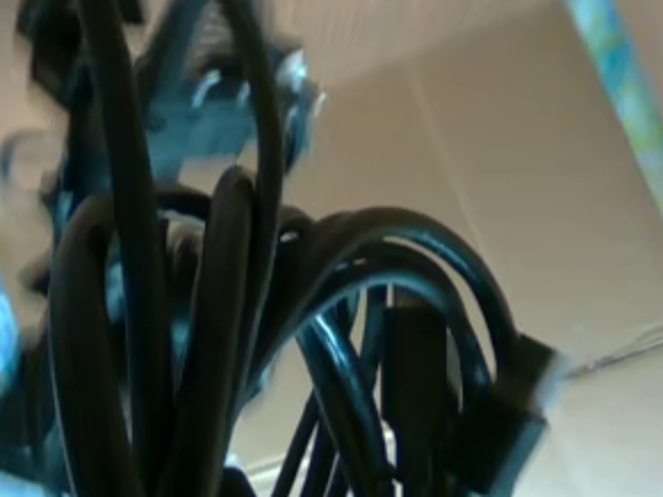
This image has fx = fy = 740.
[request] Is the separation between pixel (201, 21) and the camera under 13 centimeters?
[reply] no
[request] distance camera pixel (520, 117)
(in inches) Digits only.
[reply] 38
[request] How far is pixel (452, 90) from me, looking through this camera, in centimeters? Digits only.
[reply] 96
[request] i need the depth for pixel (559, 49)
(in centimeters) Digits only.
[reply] 96
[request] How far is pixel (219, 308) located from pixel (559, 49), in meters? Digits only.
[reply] 0.96
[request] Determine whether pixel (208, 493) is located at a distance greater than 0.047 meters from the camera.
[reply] yes
